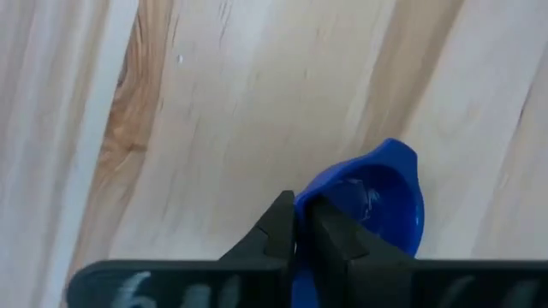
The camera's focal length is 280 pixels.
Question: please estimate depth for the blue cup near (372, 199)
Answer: 11.5 centimetres

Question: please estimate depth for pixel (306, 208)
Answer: 9.2 centimetres

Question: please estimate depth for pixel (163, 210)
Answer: 11.0 centimetres

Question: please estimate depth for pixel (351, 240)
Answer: 6.7 centimetres

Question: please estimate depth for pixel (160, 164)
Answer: 10.8 centimetres

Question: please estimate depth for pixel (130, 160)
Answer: 10.5 centimetres

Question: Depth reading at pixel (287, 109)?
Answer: 11.5 centimetres

